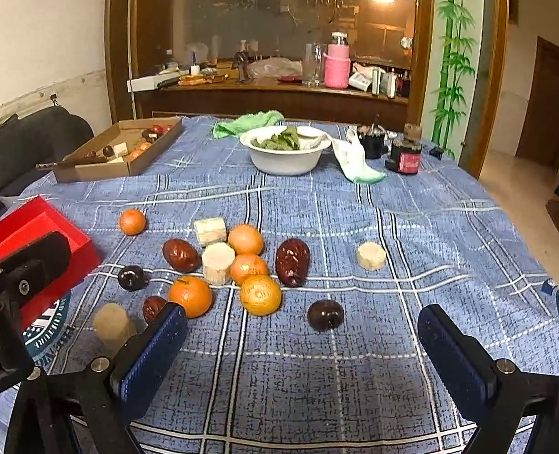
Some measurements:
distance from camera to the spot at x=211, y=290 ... 22.9 cm
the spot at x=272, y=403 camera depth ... 16.0 cm
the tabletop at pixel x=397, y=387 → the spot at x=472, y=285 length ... 11.7 cm
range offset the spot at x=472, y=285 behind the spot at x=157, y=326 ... 11.6 cm
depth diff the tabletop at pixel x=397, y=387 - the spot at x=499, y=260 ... -9.0 cm
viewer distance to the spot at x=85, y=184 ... 42.2 cm
